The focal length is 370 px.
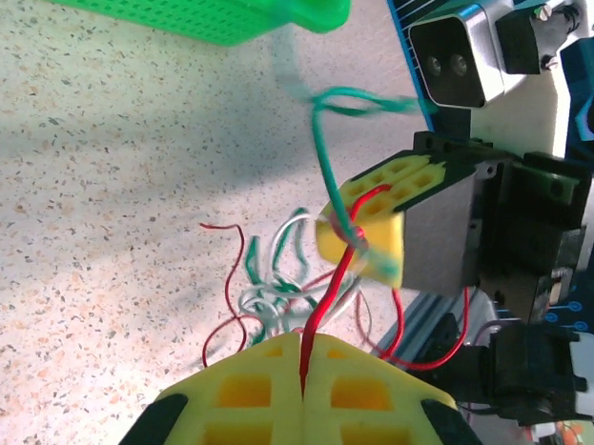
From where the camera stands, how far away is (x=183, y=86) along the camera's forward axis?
0.882ft

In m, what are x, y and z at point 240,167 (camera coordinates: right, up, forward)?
(-0.044, 0.044, 0.294)

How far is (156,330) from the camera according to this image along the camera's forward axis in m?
0.217

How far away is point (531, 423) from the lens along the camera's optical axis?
362 mm

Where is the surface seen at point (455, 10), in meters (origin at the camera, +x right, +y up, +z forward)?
(0.062, 0.084, 0.144)

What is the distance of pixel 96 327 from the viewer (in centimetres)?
19.4

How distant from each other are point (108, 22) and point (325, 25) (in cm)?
14.1

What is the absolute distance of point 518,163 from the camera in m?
0.159

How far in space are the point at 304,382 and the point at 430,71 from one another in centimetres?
15.7

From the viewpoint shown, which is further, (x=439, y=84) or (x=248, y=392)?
(x=439, y=84)

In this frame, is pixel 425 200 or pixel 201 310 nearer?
pixel 425 200

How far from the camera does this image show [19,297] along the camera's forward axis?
17.2 centimetres

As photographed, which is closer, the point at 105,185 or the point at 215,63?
the point at 105,185

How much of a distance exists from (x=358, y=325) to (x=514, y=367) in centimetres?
15.9

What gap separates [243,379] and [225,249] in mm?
199

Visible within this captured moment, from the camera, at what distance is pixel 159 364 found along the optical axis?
214 millimetres

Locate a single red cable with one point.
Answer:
(328, 295)

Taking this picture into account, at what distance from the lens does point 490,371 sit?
0.380 m
